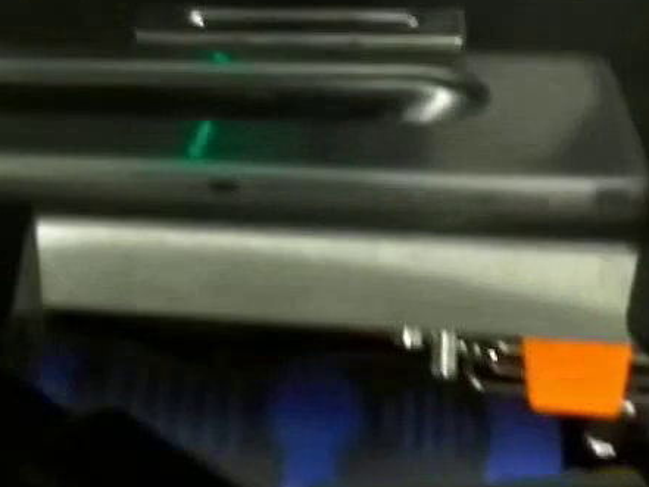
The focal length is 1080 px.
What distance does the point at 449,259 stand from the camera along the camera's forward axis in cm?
16.9

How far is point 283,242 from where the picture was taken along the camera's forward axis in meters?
0.171

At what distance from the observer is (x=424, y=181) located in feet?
0.572

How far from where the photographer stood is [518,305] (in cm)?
17.2

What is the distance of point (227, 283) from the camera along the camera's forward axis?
175 millimetres

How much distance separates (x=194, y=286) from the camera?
0.176 m

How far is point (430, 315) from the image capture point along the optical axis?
174mm
